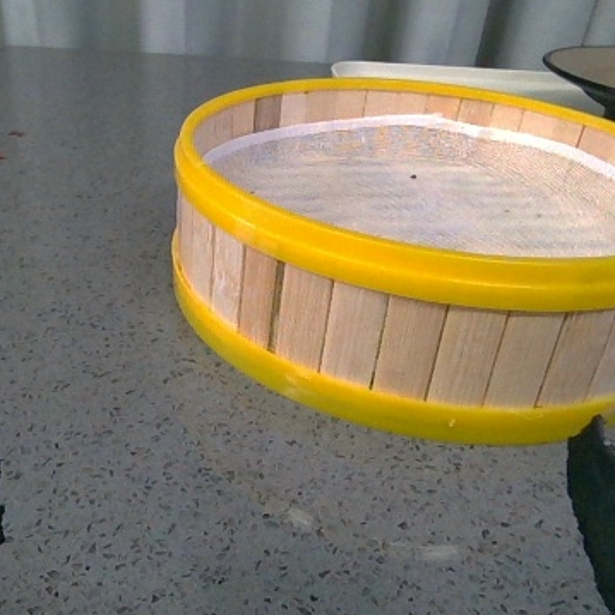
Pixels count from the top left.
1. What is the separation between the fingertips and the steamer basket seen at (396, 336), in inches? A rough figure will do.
5
